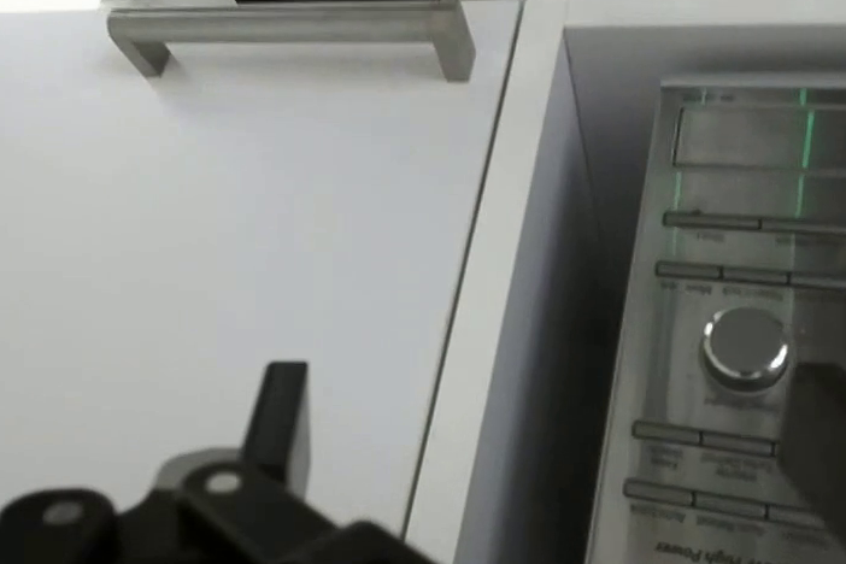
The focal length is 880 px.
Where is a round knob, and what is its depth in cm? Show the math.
Position in the image: (742, 350)
Opposite edges: (745, 307), (745, 391)
Apparent size = 391 - 307 = 84 px
True size ≈ 2.9 cm
Depth = focal length * true size / apparent size = 880 * 2.9 / 84 = 30.4 cm
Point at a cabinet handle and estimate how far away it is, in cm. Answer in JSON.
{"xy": [299, 21], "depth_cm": 38.8}
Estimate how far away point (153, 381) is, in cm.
37.6
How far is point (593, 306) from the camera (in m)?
0.52
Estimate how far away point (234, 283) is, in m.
0.39
